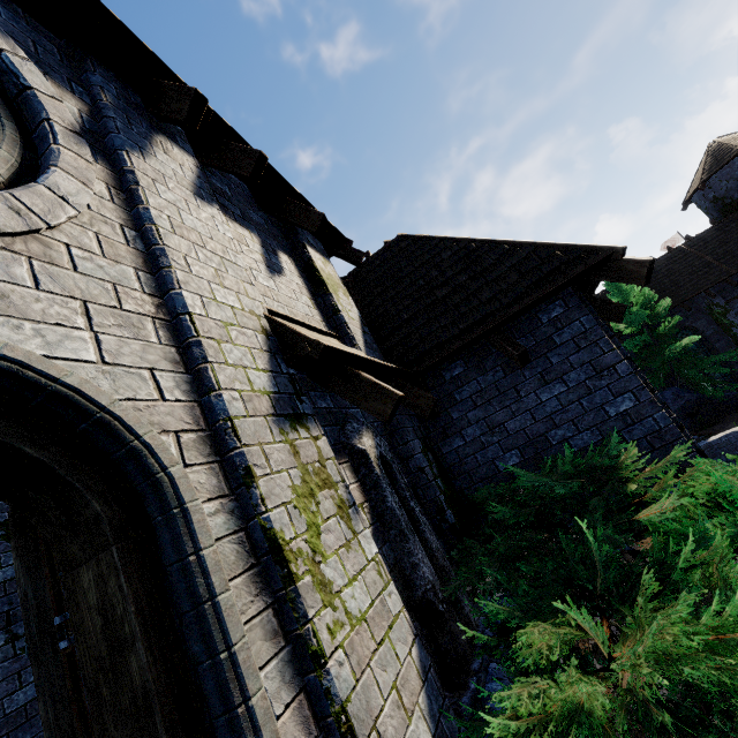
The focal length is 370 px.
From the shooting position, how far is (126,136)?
2834 millimetres

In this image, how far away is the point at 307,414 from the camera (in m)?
2.85

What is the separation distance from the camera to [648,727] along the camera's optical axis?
1.52 meters

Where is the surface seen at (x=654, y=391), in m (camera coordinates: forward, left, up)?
(5.12, -3.96, -0.31)

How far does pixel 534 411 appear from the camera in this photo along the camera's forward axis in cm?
515

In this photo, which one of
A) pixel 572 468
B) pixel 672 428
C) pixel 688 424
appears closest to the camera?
pixel 572 468

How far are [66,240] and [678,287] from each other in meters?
28.6

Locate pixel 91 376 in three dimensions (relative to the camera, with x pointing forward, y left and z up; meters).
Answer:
(1.65, 1.24, -0.03)

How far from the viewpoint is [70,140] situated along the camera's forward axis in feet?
7.75

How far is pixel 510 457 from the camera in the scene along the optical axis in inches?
205

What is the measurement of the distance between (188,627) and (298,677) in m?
0.63

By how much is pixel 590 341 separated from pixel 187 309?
490 cm

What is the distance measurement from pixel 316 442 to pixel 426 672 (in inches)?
64.0

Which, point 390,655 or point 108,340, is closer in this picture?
point 108,340

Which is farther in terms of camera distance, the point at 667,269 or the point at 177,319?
the point at 667,269

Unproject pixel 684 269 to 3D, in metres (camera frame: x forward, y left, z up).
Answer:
(22.31, -19.07, 6.03)

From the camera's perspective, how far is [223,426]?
6.77 ft

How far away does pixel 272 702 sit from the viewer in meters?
1.54

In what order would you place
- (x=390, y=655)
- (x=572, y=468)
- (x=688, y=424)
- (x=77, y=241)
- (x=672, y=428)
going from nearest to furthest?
(x=77, y=241) < (x=390, y=655) < (x=572, y=468) < (x=672, y=428) < (x=688, y=424)

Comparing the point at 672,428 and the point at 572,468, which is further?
the point at 672,428

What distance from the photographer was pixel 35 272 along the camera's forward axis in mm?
1693

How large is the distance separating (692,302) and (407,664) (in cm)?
2747

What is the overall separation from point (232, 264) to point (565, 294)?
439cm
